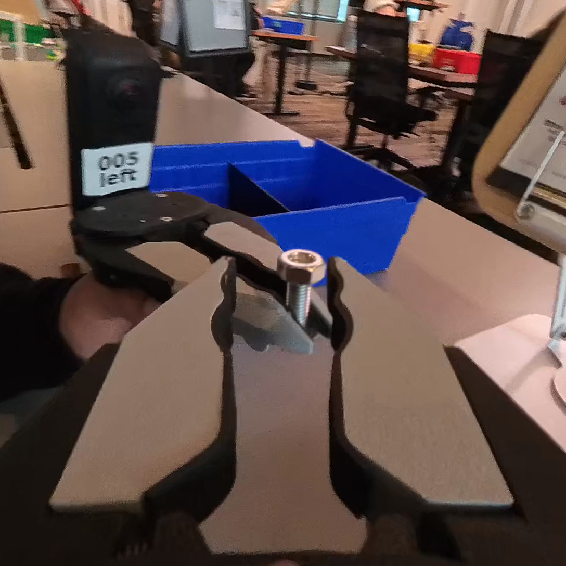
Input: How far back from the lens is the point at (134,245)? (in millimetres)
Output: 206
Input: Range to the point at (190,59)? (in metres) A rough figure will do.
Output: 1.38
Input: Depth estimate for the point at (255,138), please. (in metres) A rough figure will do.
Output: 0.95
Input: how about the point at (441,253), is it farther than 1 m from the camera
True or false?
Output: false
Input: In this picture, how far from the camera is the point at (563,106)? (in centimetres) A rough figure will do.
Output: 32
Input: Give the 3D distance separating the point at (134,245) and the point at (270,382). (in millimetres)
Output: 181
